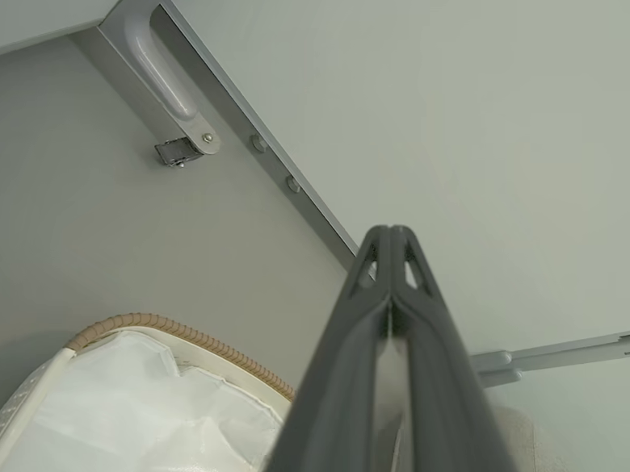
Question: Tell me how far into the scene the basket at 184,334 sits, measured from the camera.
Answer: approx. 0.397 meters

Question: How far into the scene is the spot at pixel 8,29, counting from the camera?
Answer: approx. 0.386 meters

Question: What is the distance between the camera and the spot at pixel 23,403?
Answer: approx. 0.281 meters

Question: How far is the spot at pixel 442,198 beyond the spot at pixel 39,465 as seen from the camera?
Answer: approx. 0.288 meters

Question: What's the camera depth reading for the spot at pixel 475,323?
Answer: approx. 0.814 meters

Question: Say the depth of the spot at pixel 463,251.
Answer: approx. 0.701 meters

